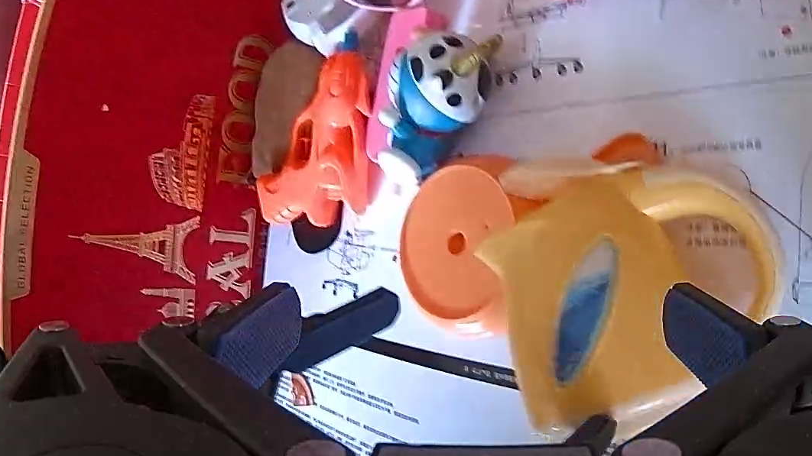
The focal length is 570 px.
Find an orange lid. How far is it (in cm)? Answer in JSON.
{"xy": [455, 245], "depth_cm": 27.1}
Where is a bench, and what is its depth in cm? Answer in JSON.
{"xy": [699, 54], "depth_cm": 23.0}
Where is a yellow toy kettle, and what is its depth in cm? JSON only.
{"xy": [592, 291], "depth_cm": 18.6}
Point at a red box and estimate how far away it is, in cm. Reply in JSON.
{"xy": [125, 115], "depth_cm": 33.3}
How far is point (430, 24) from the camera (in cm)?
32.4
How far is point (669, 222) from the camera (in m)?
0.224
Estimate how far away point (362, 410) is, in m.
0.314
